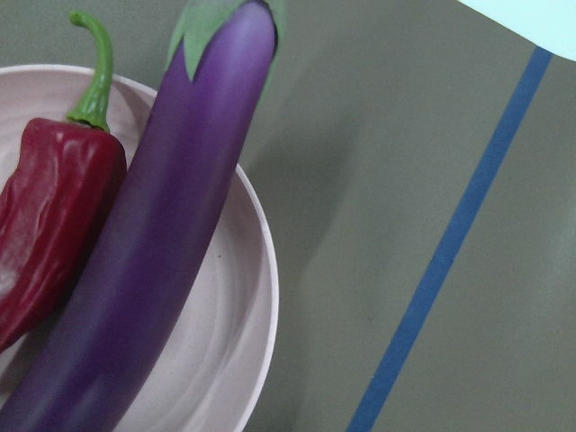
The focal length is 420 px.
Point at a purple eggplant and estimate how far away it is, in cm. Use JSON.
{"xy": [93, 366], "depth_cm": 14.7}
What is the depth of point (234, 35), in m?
0.142
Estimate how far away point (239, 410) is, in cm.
16.6
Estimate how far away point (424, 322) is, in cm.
20.2
